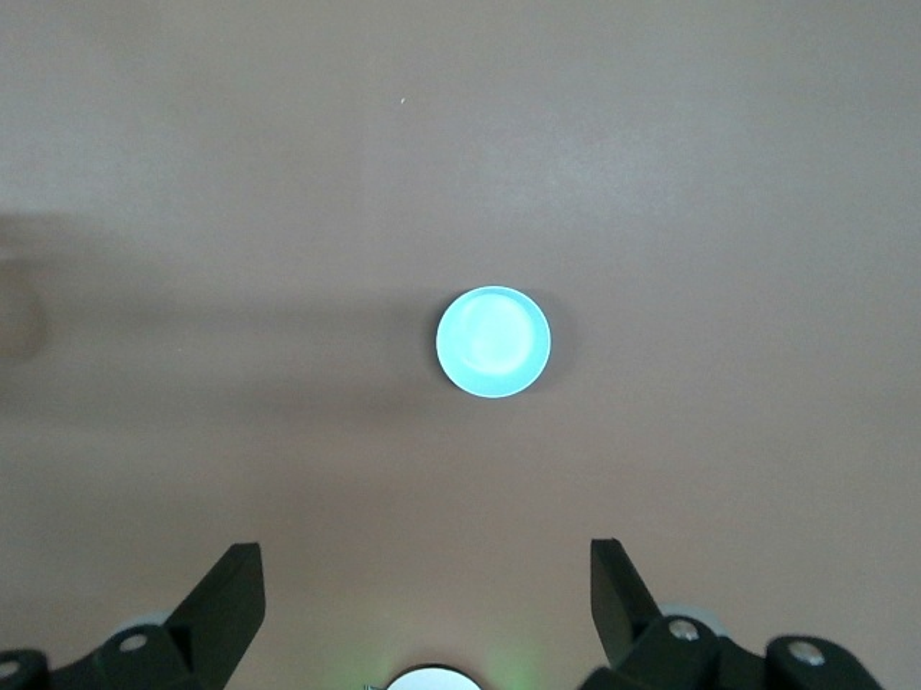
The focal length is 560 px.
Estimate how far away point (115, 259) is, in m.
0.627
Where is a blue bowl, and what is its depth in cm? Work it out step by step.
Pixel: (491, 342)
Endpoints: (435, 342), (551, 342)
Size in the image = 551 − 435 = 116 px
Real size ≈ 12.6 cm
Depth = focal length × real size / size in the image = 560 × 12.6 / 116 = 60.8 cm
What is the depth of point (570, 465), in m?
0.656
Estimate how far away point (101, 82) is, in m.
0.589
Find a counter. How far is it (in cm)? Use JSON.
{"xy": [720, 173], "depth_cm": 58.4}
